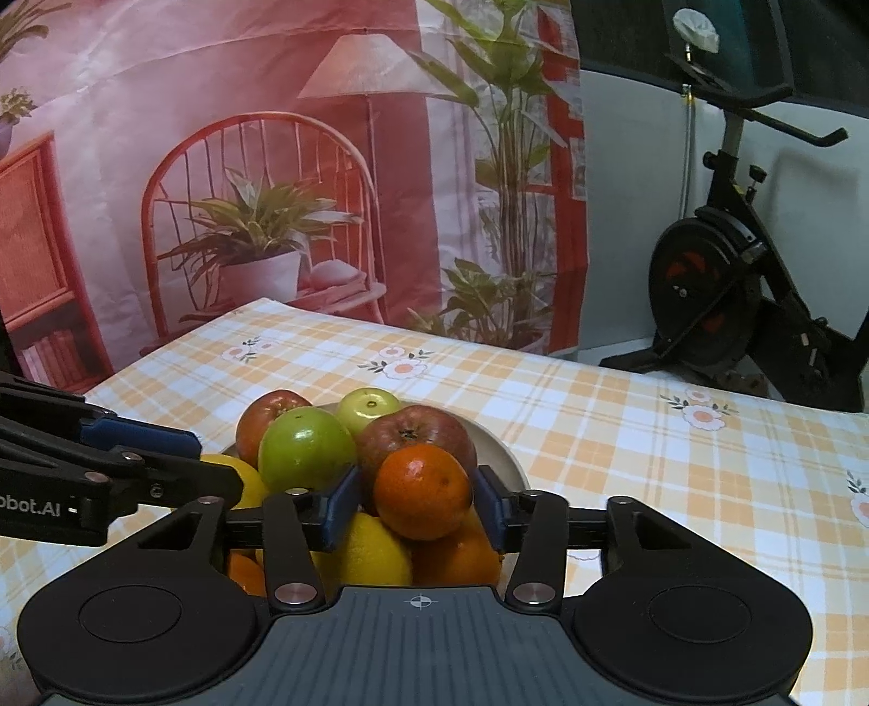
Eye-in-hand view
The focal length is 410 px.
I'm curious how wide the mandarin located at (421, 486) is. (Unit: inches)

1.5 inches

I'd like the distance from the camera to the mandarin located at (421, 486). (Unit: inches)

5.8 inches

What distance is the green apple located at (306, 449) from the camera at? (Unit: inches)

6.4 inches

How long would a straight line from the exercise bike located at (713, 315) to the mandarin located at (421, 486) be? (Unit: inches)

46.9 inches

